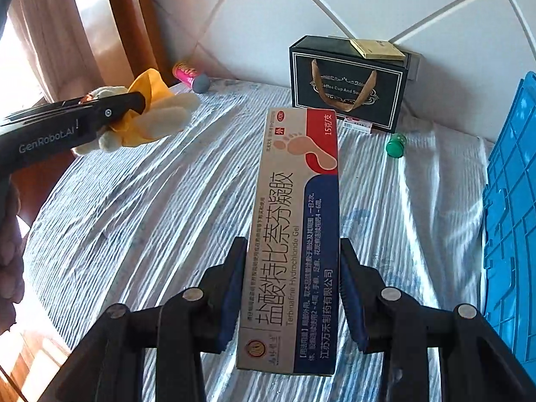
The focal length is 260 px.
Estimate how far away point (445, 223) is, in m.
0.439
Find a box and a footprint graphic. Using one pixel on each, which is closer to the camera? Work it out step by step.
Box: pixel (290, 290), depth ≈ 9.8 cm
Footprint graphic: pixel (295, 143), depth ≈ 13.4 cm
Comparison: 9.8 < 13.4
Answer: box
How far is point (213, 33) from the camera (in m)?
0.768
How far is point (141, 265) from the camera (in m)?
0.421
